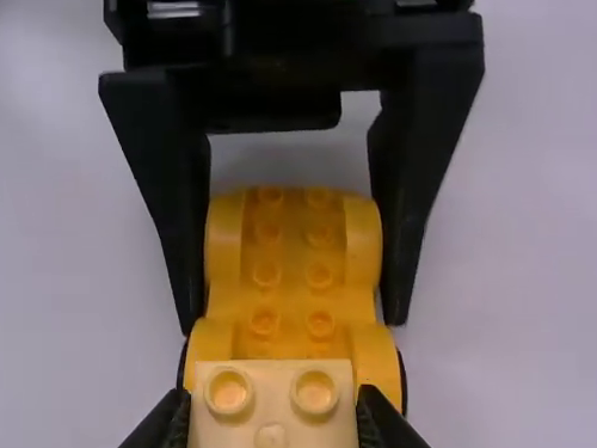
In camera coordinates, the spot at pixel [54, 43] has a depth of 26.0 centimeters.
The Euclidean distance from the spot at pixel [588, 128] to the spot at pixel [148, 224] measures 20.8 centimeters.
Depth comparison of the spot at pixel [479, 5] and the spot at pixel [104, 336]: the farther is the spot at pixel [479, 5].
